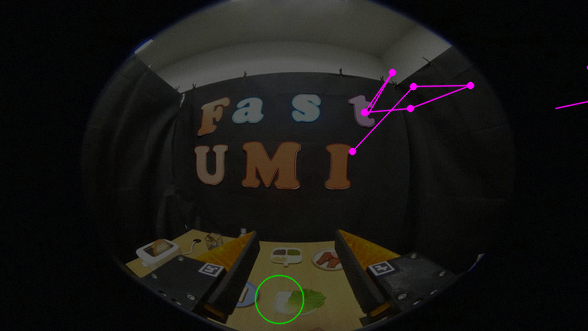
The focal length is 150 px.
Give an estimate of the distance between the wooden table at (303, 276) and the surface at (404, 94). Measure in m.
The direct distance between the wooden table at (303, 276) and the surface at (404, 94) works out to 1.502 m.
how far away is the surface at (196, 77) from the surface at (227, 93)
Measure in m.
A string stretched from the surface at (227, 93) to the surface at (196, 77) would measure 0.775 m.
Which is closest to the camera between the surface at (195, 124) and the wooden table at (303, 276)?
Comparing the surface at (195, 124) with the wooden table at (303, 276), the nearer to the camera is the wooden table at (303, 276).
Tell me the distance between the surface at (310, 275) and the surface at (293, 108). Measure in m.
distance from the surface at (310, 275) to the surface at (293, 108) is roughly 1.089 m
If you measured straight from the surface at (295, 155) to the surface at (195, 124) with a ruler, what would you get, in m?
The direct distance between the surface at (295, 155) and the surface at (195, 124) works out to 0.912 m.
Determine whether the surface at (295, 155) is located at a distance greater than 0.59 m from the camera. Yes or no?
yes
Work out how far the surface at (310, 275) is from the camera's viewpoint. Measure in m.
The photo places the surface at (310, 275) at a depth of 0.490 m.
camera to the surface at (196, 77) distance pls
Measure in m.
In camera coordinates, the surface at (196, 77) has a depth of 1.085 m.
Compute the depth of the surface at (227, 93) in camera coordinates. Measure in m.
From the lens, the surface at (227, 93) is about 0.991 m away.
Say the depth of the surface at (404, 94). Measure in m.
The scene depth at the surface at (404, 94) is 0.832 m.
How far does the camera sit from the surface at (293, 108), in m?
Seen from the camera, the surface at (293, 108) lies at a depth of 0.940 m.
